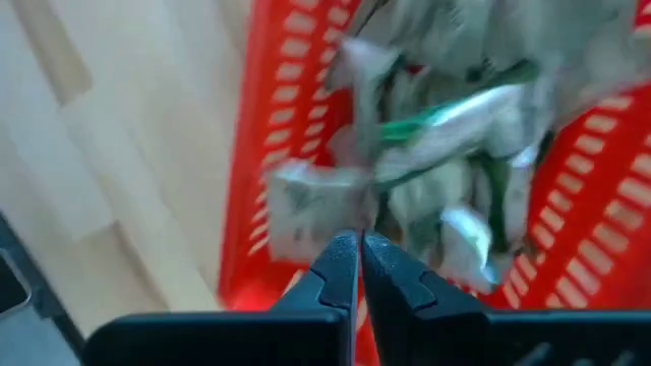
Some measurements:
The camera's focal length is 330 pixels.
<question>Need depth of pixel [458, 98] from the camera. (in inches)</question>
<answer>Looks like 4.0in.</answer>
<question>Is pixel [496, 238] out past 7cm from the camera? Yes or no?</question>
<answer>yes</answer>
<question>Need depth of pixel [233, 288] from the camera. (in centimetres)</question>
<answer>Looks like 11.4cm.</answer>
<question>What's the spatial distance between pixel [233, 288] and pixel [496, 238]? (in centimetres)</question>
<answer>About 9.2cm apart.</answer>
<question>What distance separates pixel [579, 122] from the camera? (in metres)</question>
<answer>0.105m or so.</answer>
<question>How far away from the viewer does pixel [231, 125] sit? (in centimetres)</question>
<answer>The depth is 16.0cm.</answer>
